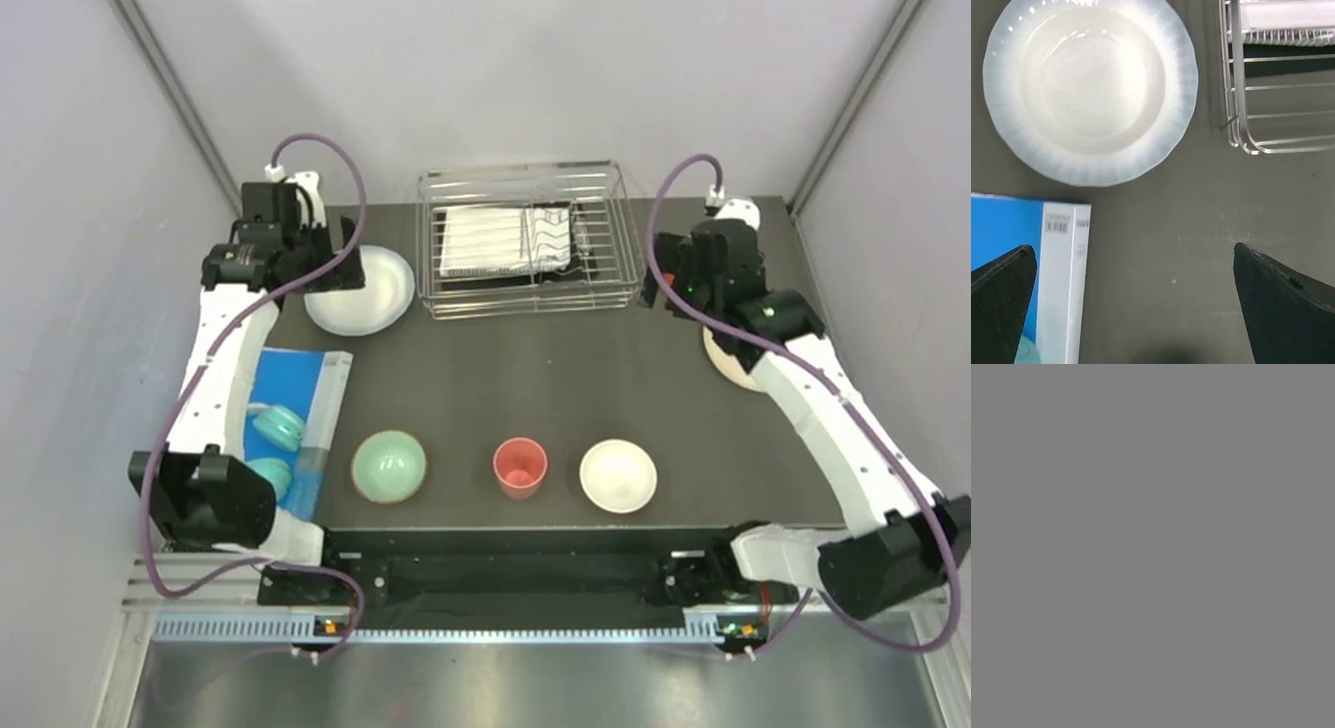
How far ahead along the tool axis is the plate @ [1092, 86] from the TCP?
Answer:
roughly 24.6 centimeters
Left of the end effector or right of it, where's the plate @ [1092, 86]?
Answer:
left
